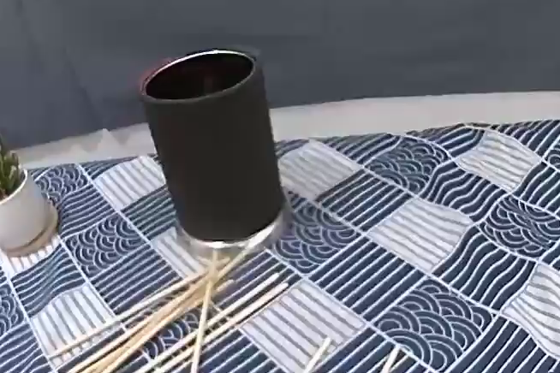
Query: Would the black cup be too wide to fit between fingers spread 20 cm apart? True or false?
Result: false
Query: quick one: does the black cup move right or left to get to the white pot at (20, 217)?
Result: left
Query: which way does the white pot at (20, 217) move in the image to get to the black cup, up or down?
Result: up
